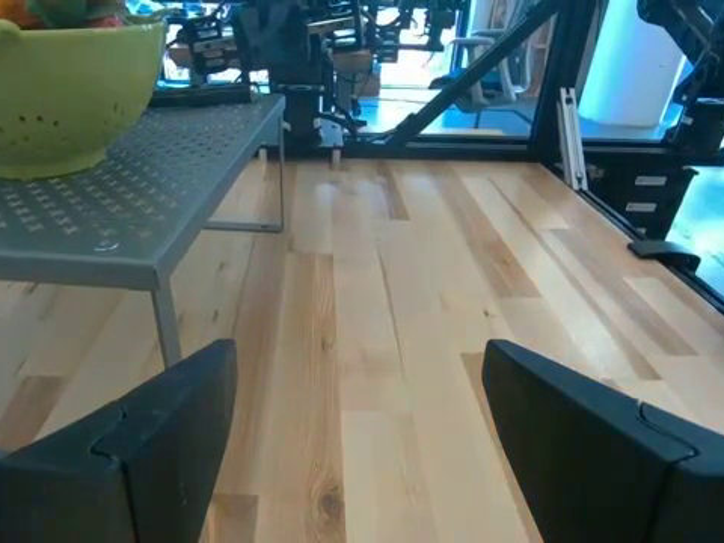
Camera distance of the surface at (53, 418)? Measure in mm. I'd estimate 275 mm.
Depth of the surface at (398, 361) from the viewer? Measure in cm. 34.3 cm or so.
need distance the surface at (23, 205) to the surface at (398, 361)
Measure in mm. About 241 mm.
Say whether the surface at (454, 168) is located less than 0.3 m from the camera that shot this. No
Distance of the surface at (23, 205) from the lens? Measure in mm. I'd say 198 mm.
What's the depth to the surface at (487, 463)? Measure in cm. 27.4 cm.
